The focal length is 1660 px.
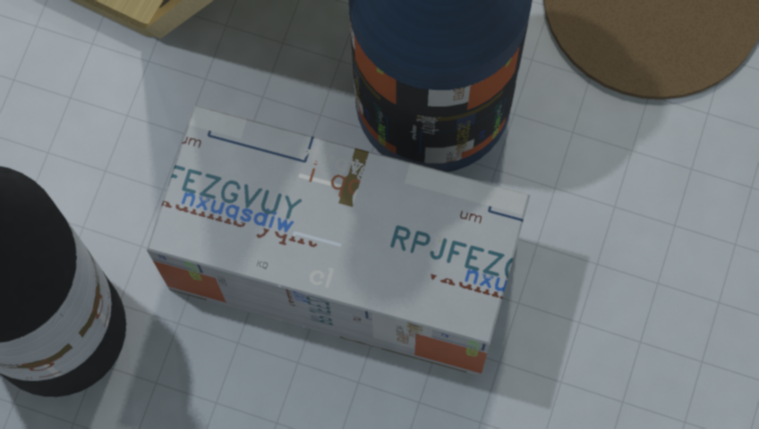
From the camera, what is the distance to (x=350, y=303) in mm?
640

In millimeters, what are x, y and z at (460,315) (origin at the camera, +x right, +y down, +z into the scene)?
(31, 39, 639)

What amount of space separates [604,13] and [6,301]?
1.032 ft

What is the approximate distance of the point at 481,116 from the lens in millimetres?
670

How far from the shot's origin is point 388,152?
2.361ft

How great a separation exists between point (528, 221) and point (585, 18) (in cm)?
9.7

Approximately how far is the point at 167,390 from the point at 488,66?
0.667ft

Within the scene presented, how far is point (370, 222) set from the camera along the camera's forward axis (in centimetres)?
64.9

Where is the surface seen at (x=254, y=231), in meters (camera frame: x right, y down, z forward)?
(-0.049, 0.007, 0.649)

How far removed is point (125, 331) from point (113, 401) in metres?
0.031

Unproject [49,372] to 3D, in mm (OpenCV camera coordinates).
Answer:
(-130, 62, 653)

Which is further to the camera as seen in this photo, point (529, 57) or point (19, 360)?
point (529, 57)

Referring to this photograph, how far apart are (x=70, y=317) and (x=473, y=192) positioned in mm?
163

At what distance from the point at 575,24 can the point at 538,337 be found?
14.3cm

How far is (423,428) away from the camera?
697mm

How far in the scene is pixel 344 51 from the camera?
744 millimetres

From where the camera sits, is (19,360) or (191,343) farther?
(191,343)

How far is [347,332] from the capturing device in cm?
69.1

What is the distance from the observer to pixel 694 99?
73.6 centimetres

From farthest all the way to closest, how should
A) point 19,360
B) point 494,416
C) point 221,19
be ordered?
point 221,19
point 494,416
point 19,360

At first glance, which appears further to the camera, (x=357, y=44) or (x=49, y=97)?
(x=49, y=97)

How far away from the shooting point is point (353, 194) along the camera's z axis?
65.2cm

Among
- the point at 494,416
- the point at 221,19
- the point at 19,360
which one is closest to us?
the point at 19,360
